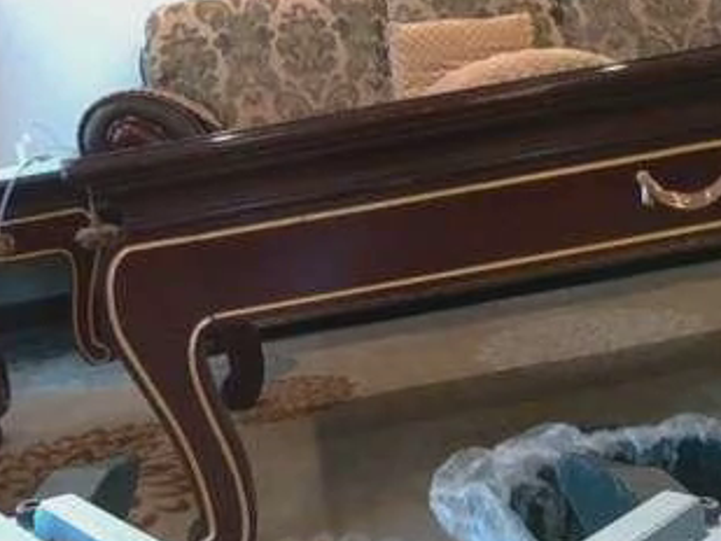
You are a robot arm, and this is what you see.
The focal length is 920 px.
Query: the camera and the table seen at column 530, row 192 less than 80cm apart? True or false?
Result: False
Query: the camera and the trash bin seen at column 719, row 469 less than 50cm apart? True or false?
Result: False
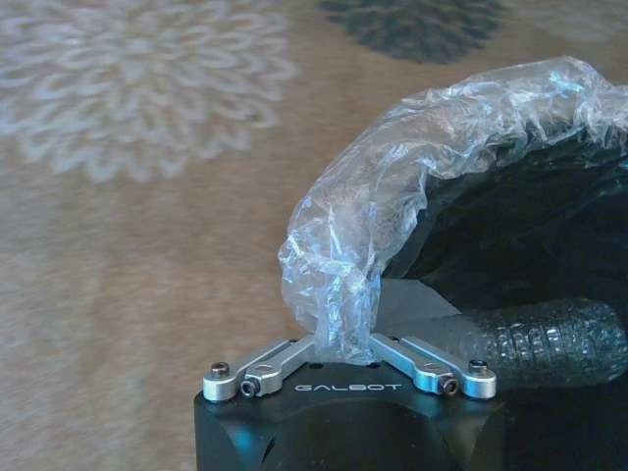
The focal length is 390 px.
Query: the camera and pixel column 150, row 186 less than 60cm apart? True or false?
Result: True
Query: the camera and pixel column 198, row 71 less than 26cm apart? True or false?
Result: False
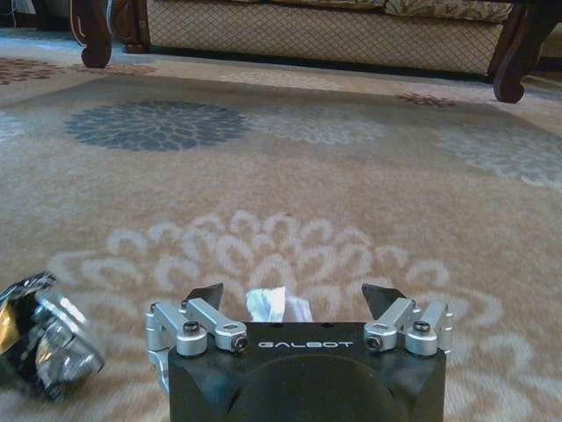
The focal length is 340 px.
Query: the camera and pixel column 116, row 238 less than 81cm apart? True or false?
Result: True
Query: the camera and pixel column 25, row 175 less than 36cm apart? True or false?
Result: False
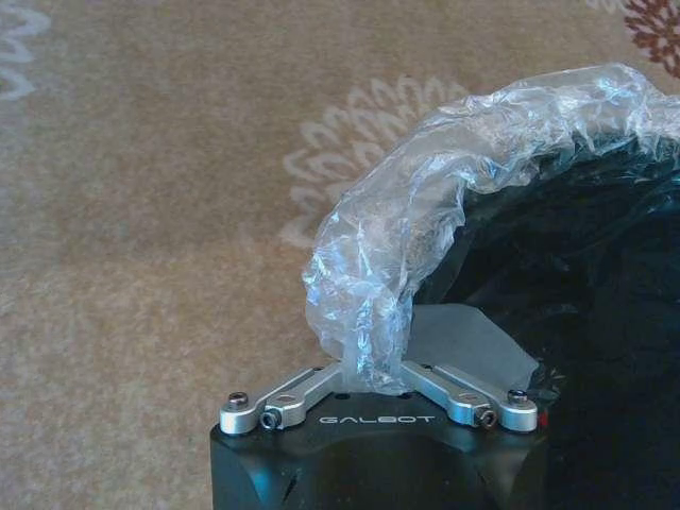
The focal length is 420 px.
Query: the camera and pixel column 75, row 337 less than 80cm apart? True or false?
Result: True
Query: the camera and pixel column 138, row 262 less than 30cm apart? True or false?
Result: False
